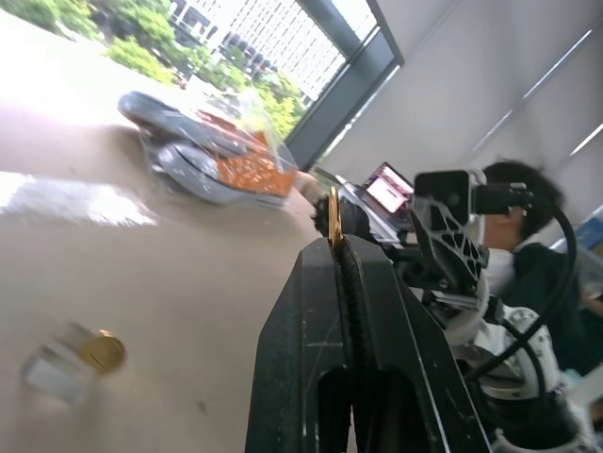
the spot at <464, 281> depth value = 20.6 cm
the spot at <153, 439> depth from viewpoint = 19.0 cm
depth to the spot at <495, 329> = 26.3 cm
the spot at <464, 179> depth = 22.1 cm
